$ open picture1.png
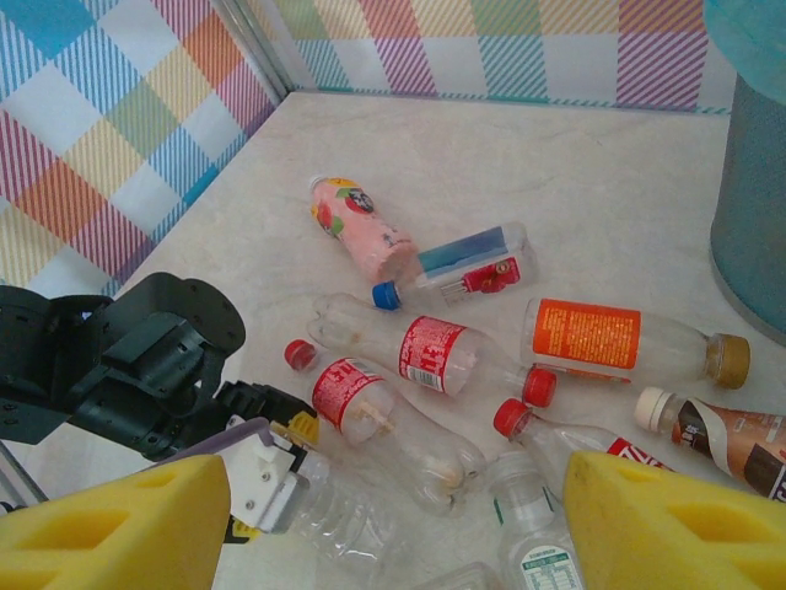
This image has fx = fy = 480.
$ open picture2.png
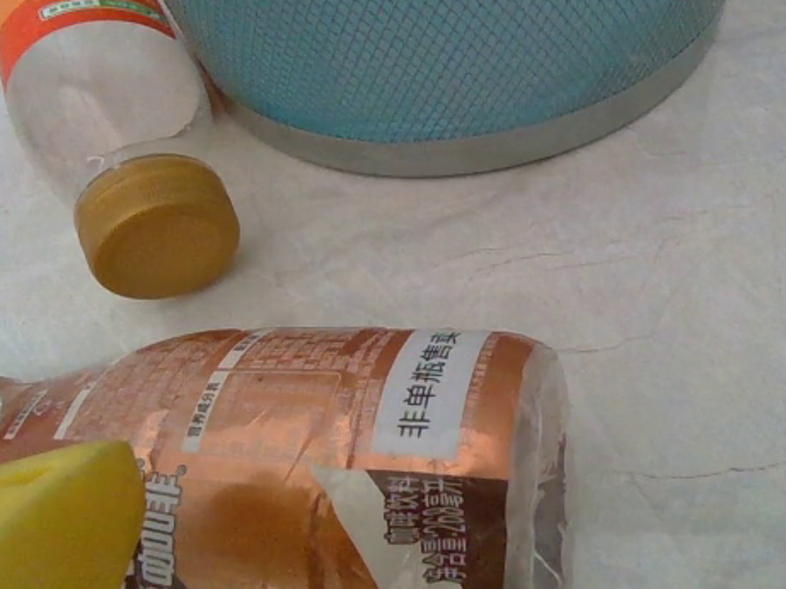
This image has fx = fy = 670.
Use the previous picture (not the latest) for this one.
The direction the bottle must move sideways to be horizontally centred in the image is left.
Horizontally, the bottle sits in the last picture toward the left.
